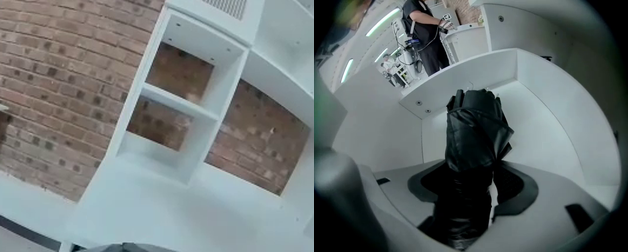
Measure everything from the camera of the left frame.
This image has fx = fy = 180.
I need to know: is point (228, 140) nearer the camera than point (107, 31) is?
no
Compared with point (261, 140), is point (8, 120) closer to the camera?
yes
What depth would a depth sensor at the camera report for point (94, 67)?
75.9cm
